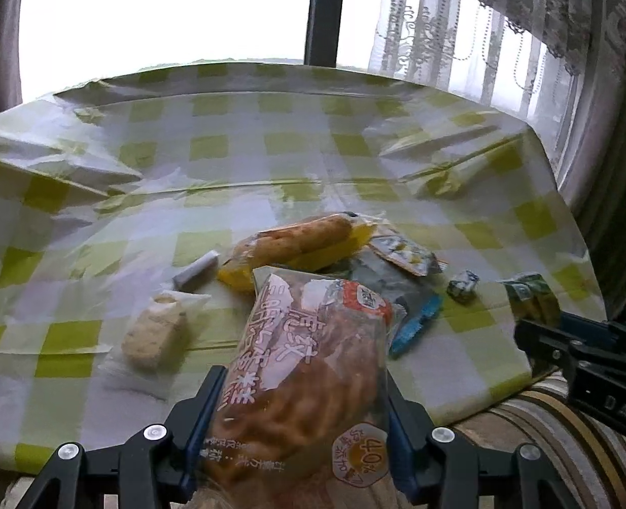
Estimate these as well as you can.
Input: Need depth of pixel (307, 357) from the camera.
Output: Estimated at 3.8 inches.
Input: Between the small grey stick @ (197, 274) and the table @ (202, 144), which is further from where the shot was taken?
Output: The table lies farther out.
Input: Guess how far the little blue-white sweet @ (463, 286) is from the lens.
Output: Depth: 10.4 inches.
Input: Estimate the camera's range to pixel (443, 183).
Output: Its depth is about 17.0 inches.
Input: how far past the packet @ (529, 294) is pixel (453, 212), depth-wise
Output: Depth difference is 9.9 inches.
